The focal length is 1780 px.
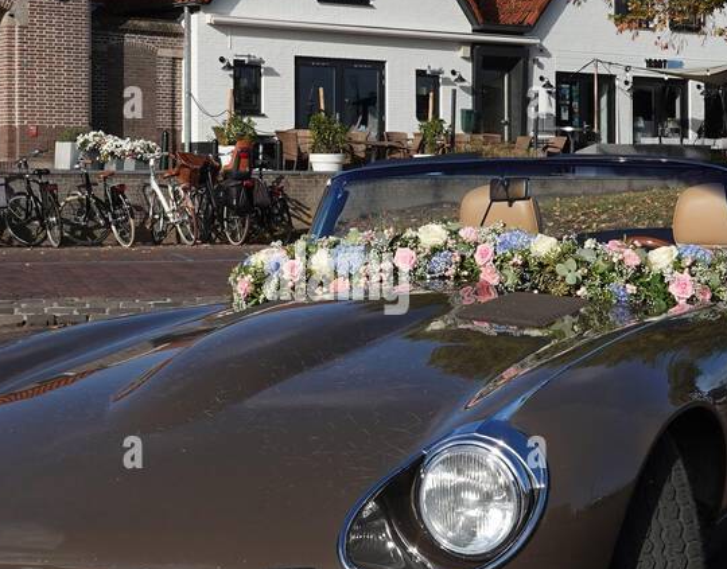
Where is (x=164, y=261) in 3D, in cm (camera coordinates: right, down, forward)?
(-231, -26, 2069)

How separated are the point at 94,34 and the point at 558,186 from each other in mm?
28855

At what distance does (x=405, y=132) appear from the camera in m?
37.7

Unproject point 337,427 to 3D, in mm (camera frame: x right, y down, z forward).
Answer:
(-56, 306, 3818)

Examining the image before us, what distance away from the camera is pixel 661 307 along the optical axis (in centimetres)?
495

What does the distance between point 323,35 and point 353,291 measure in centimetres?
3169

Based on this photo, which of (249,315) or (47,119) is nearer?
(249,315)

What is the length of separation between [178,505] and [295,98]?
3283cm

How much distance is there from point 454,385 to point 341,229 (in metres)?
1.91

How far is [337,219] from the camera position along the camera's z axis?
590 cm

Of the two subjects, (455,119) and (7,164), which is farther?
(455,119)

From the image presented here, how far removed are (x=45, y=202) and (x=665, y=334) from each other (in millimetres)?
19761

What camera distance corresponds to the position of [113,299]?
15.2 metres

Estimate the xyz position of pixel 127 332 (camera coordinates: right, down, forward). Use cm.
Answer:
(-66, 14, 498)

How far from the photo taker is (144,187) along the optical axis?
83.8 feet

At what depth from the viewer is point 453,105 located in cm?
3887

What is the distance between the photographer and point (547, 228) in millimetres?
5518

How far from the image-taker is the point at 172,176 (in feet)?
82.9

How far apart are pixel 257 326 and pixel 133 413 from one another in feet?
2.40

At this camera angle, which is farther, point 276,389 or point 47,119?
point 47,119

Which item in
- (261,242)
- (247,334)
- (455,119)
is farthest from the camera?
(455,119)

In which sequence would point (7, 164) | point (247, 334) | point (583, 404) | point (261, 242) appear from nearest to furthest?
point (583, 404)
point (247, 334)
point (261, 242)
point (7, 164)

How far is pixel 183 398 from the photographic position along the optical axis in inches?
159
